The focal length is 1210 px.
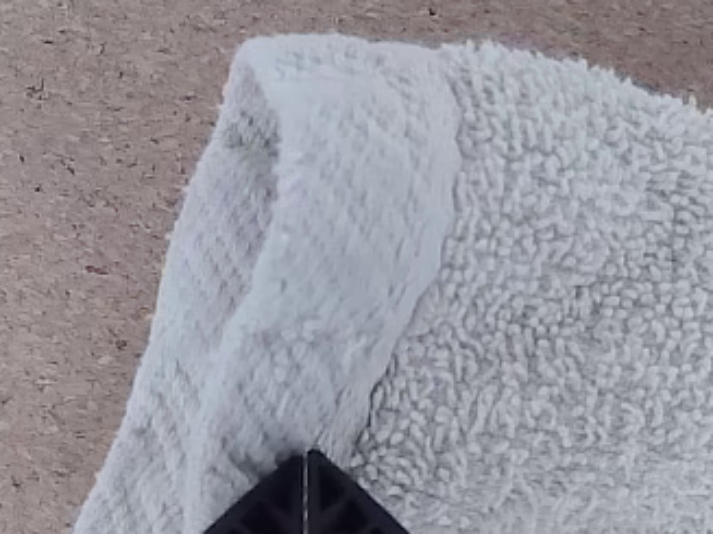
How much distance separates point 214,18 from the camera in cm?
17.6

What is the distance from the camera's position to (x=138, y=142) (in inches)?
6.70

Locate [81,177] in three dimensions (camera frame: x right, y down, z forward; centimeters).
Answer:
(-3.9, -1.3, 16.8)

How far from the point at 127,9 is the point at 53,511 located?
0.074 metres

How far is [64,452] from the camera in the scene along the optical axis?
160 mm

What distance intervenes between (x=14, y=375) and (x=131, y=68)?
1.89 inches

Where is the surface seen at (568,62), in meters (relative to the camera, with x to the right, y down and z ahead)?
(0.030, -0.029, 0.166)

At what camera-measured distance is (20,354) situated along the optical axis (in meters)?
0.162

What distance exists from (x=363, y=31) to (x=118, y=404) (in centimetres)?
6.6

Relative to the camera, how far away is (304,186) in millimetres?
144

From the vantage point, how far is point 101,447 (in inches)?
6.34

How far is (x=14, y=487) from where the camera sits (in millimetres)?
158

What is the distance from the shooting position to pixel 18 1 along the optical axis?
0.173 meters

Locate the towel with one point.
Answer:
(587, 293)

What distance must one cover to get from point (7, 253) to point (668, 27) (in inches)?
4.25
